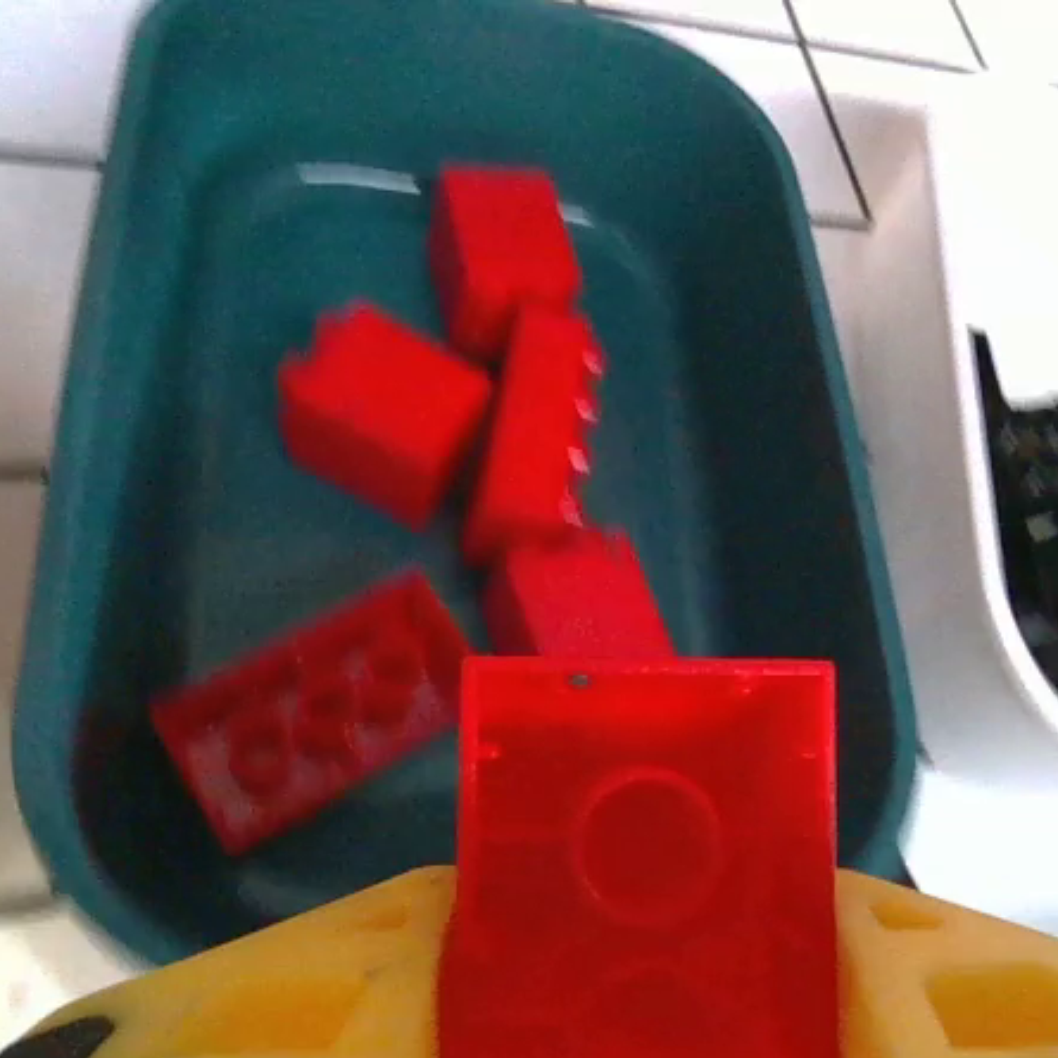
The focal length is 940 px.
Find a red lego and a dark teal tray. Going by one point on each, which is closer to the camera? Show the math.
Red lego: pixel (638, 952), depth ≈ 7.4 cm
Dark teal tray: pixel (279, 131), depth ≈ 25.8 cm
Depths: 7.4 < 25.8
Closer: red lego
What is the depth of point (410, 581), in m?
0.21
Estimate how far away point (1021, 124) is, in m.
0.31
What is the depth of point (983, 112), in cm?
30.3
